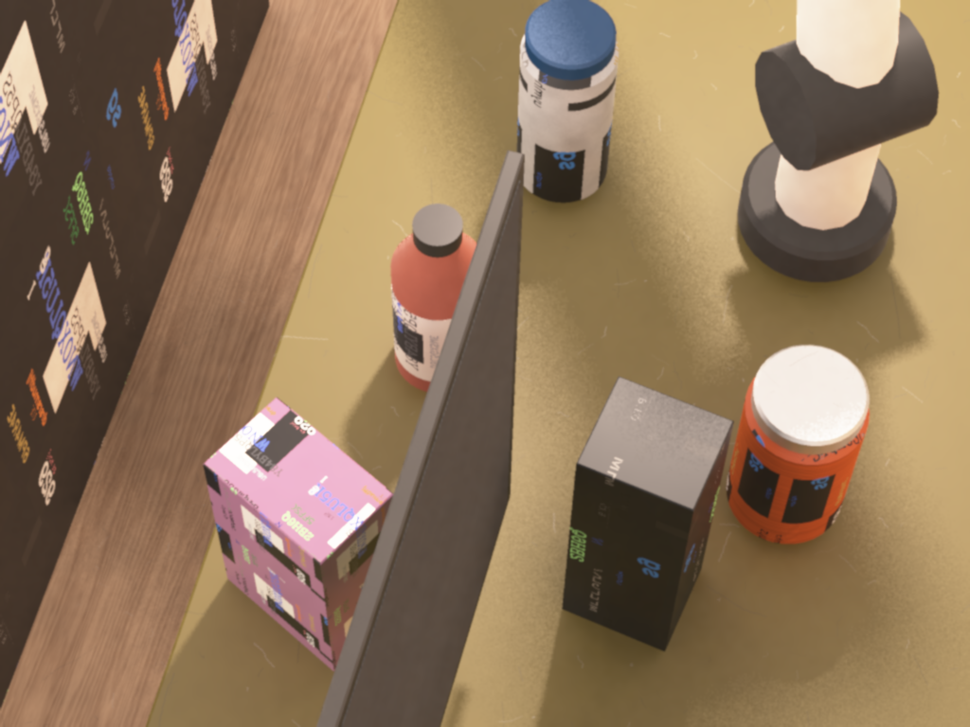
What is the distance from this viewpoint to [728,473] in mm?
1402

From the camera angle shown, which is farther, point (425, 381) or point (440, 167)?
point (440, 167)

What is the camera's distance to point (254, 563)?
51.85 inches

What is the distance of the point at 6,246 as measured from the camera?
6.422ft

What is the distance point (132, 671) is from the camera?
226.6cm

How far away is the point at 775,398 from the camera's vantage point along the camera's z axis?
4.265ft

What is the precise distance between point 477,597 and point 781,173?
38.2 centimetres

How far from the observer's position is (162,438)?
2.398 metres

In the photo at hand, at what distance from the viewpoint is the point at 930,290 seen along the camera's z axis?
4.902 feet

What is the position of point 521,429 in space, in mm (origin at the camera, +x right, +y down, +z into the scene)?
(23, 42, 1439)

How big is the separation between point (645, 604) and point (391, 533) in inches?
17.21

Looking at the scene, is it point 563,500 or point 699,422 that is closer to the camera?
point 699,422

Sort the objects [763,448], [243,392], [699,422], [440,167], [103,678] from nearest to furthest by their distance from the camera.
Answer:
[699,422] → [763,448] → [440,167] → [103,678] → [243,392]

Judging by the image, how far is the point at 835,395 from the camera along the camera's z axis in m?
1.301

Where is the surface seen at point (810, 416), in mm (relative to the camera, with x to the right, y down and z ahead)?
(187, 31, 1294)

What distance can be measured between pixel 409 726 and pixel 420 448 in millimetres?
213

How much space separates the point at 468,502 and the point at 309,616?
0.791 feet
